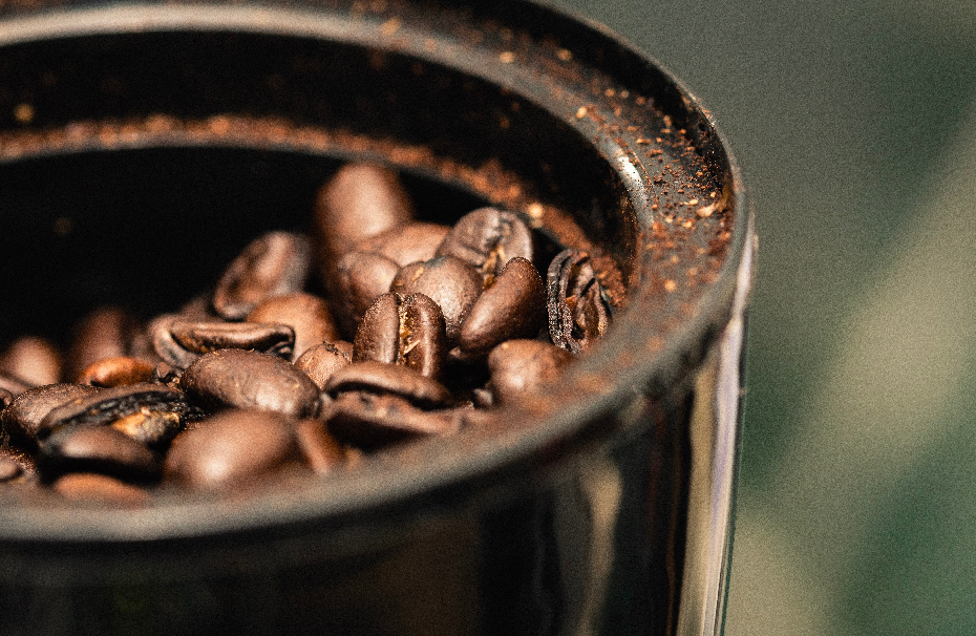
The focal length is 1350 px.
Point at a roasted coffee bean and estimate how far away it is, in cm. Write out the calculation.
Pixel: (124, 411)
Opposite edges: (44, 418), (193, 409)
Size in the image = √((193 - 44)² + (418 - 409)²) = 149 px
Real size ≈ 1.2 cm
Depth = focal length · real size / size in the image = 1350 · 1.2 / 149 = 10.9 cm
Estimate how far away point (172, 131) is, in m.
0.14
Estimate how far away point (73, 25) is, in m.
0.13
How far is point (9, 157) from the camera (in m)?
0.13
